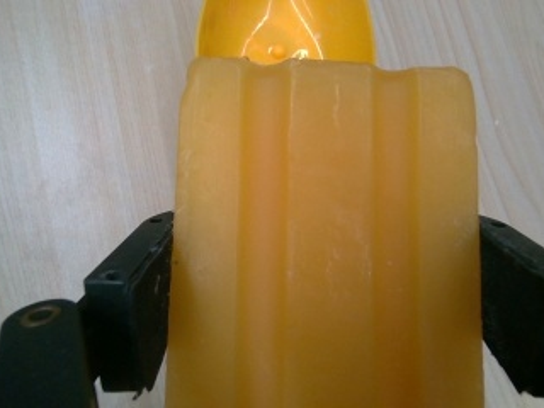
Input: Length of the straight line joining the ridged yellow-orange block at (328, 230) and the spot at pixel (237, 150)?
Output: The spot at pixel (237, 150) lies at a distance from the ridged yellow-orange block at (328, 230) of about 2.6 cm.
Input: How far off is the spot at pixel (186, 311) from the spot at pixel (33, 138)?
Output: distance from the spot at pixel (33, 138) to the spot at pixel (186, 311) is roughly 16.2 cm
Input: Less than 10 cm between the lens and the ridged yellow-orange block at (328, 230)? Return a boolean.
Output: true
Input: camera to the spot at pixel (378, 305) distance pls
Output: Relative to the camera, the spot at pixel (378, 305) sits at a depth of 7.7 cm.
